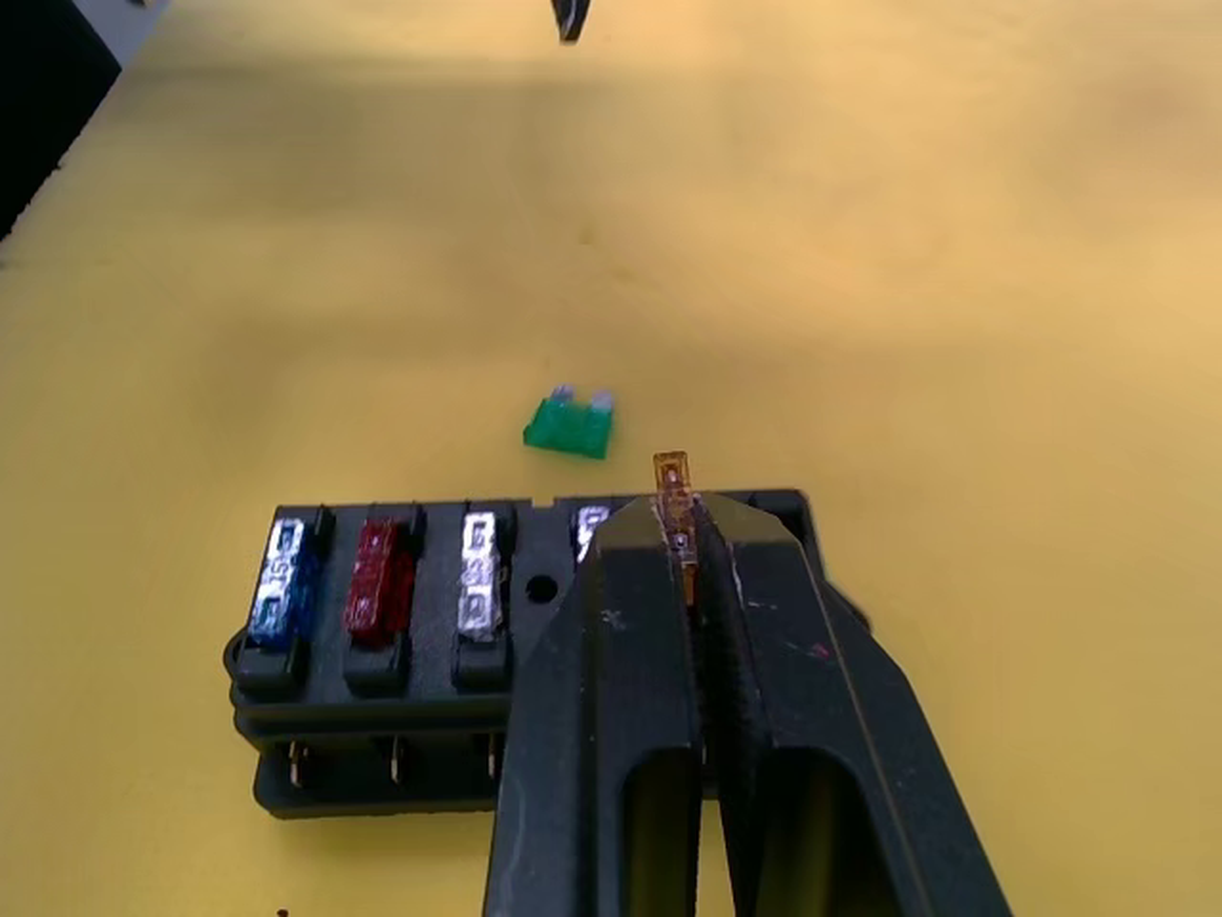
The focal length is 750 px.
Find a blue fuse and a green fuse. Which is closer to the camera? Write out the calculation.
Blue fuse: at (281, 610), depth ≈ 11.0 cm
Green fuse: at (575, 428), depth ≈ 16.6 cm
Comparison: 11.0 < 16.6
Closer to the camera: blue fuse
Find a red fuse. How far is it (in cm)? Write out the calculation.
Position in the image: (384, 572)
Endpoints: (370, 644), (395, 524)
Apparent size = √((395 − 370)² + (644 − 524)²) = 123 px
Physical size ≈ 1.9 cm
Depth = focal length × physical size ÷ apparent size = 750 × 1.9 ÷ 123 = 11.6 cm
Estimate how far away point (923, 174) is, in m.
0.240
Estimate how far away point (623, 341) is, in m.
0.188
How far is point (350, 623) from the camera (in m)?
0.107
